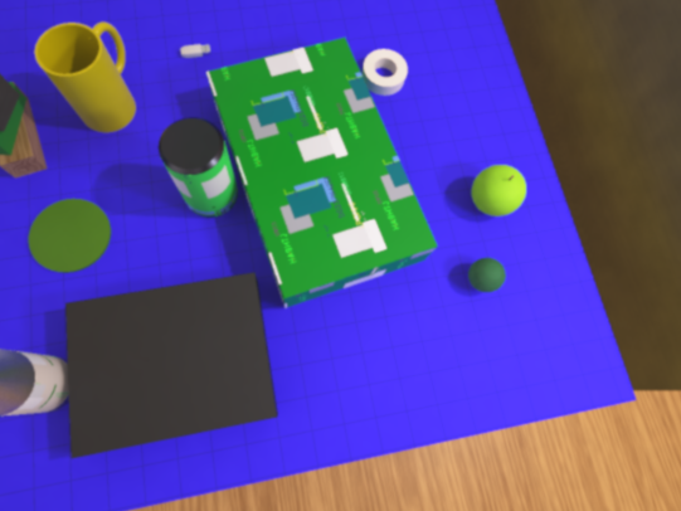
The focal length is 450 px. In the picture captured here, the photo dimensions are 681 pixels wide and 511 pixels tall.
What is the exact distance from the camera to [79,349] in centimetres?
45.1

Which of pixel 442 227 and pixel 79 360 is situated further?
pixel 442 227

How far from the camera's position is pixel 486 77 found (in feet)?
2.158

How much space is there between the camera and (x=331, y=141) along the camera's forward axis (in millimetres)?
535

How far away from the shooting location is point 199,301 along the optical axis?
478 millimetres

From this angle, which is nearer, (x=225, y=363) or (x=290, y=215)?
(x=225, y=363)

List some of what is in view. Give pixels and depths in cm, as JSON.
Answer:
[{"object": "box", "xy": [319, 170], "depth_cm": 52.2}, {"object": "coaster", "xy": [69, 235], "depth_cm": 52.5}]

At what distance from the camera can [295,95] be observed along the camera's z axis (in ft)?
1.802

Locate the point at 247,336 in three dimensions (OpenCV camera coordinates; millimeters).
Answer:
(-100, 87, 472)

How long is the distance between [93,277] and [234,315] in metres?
0.186

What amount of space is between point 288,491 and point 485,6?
3.845ft

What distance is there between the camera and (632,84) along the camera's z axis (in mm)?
614

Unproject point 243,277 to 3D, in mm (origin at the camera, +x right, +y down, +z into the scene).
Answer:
(-108, 25, 490)

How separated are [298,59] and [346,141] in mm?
128

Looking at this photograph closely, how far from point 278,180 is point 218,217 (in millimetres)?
99

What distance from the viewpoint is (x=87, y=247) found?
523 mm

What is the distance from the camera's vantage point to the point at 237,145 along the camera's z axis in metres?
0.521
